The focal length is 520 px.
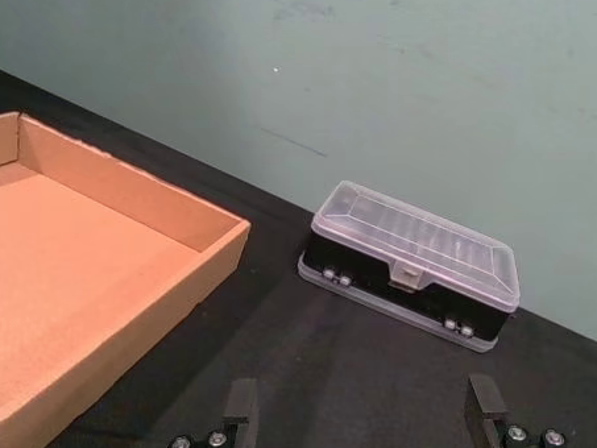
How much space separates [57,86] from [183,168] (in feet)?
1.785

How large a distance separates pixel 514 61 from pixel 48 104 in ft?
1.701

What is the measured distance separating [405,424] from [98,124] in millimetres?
393

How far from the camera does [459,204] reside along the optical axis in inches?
27.53

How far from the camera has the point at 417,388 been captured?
324mm

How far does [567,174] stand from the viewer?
2.068 ft

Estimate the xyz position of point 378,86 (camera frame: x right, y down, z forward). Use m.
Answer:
(0.107, -0.183, 0.681)

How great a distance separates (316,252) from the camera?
374 mm

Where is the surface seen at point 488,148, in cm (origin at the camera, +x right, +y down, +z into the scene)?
(24.5, -9.8, 65.6)

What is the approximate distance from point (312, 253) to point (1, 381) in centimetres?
20.3

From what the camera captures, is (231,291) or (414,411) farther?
(231,291)

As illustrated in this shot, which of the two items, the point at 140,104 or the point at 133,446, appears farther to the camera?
the point at 140,104

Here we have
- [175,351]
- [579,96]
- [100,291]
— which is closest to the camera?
[175,351]

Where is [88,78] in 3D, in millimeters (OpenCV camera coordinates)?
(-343, -240, 860)

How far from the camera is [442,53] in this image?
0.635 metres

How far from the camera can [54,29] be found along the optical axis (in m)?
0.849

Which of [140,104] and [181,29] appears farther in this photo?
[140,104]

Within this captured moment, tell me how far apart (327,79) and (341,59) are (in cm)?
3.4

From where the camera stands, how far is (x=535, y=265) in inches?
27.16

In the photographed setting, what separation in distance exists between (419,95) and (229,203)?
1.108ft

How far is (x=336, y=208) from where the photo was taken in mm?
390

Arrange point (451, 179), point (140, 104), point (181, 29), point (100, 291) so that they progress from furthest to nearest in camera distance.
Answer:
1. point (140, 104)
2. point (181, 29)
3. point (451, 179)
4. point (100, 291)

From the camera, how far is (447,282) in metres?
0.356
